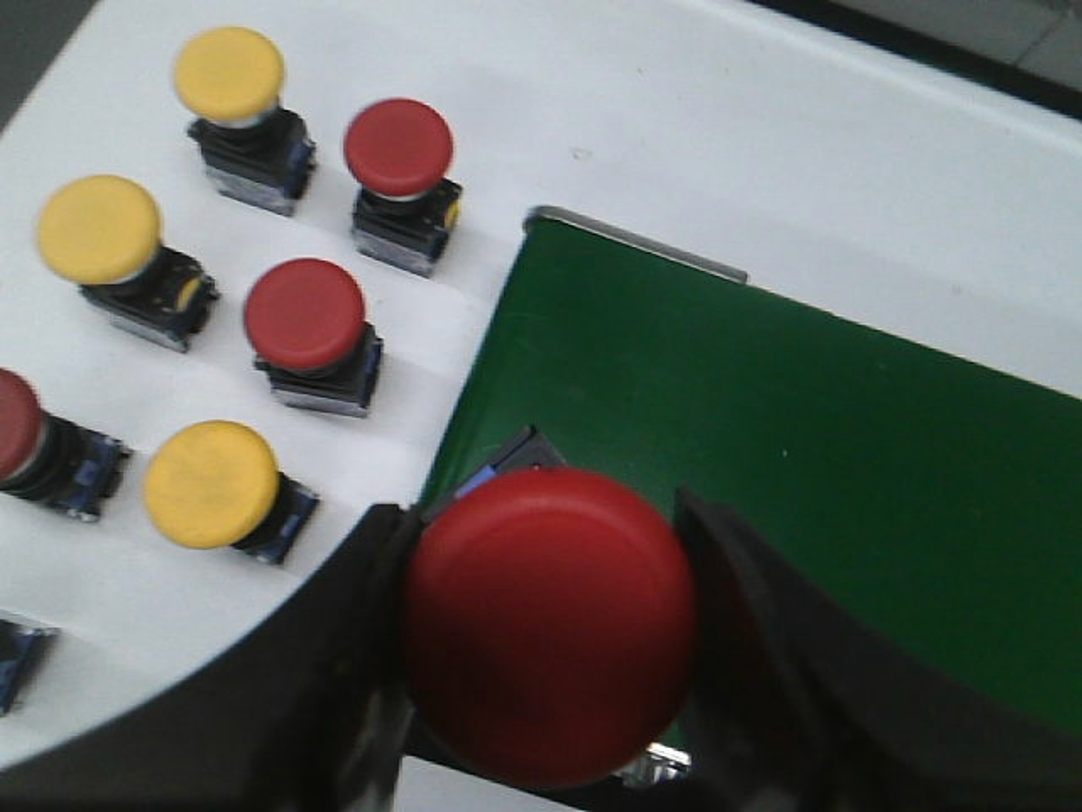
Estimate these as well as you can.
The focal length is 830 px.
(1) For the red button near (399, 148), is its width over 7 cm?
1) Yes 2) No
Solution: 2
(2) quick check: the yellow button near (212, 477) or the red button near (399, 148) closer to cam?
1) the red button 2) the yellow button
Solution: 2
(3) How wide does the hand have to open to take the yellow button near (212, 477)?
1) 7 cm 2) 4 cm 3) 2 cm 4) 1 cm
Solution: 2
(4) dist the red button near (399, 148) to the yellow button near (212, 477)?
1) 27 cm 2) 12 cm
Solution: 2
